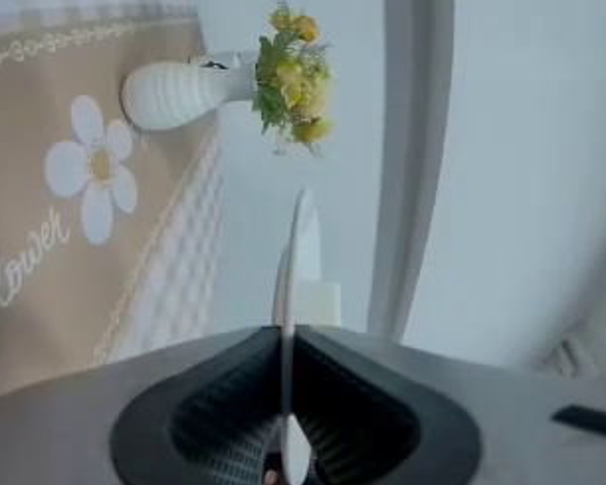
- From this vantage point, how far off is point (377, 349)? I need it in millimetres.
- The distance from the camera to point (377, 349) is 92 mm.
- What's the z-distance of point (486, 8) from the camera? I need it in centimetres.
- The depth of point (486, 8) is 58.8 cm.
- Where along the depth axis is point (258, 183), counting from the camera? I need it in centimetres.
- Point (258, 183) is at a depth of 99.5 cm.
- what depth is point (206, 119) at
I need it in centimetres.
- From where the picture was taken, point (206, 119) is about 76.3 cm away.
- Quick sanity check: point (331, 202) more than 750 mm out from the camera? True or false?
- True
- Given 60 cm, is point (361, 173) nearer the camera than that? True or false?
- False
